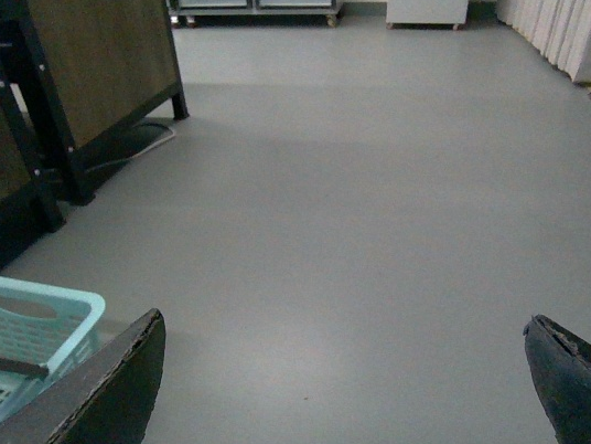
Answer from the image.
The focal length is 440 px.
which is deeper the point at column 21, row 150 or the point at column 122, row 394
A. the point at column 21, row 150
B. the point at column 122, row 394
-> A
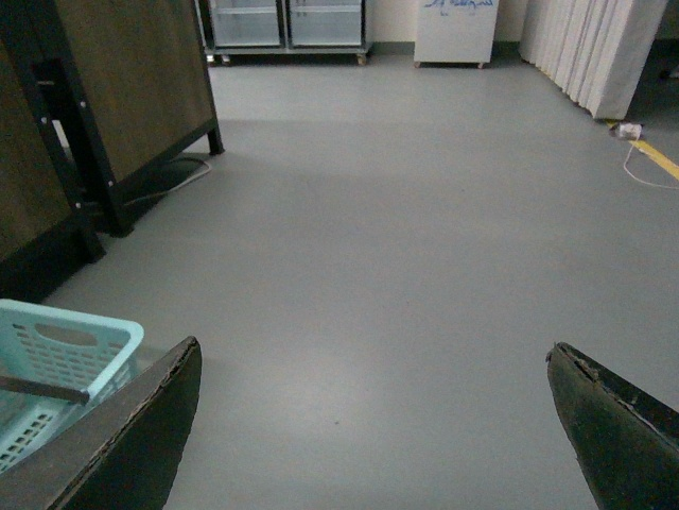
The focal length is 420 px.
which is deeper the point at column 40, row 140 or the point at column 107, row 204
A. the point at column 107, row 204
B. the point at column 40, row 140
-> A
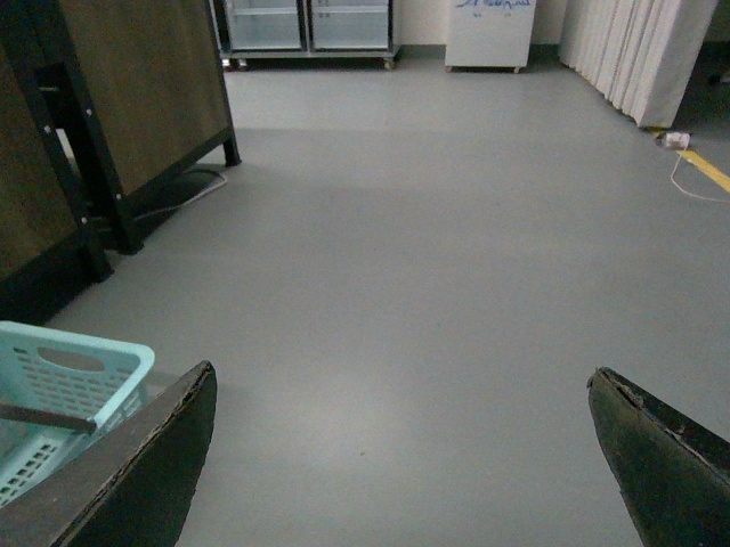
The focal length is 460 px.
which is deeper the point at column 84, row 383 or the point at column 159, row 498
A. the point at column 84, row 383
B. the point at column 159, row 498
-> A
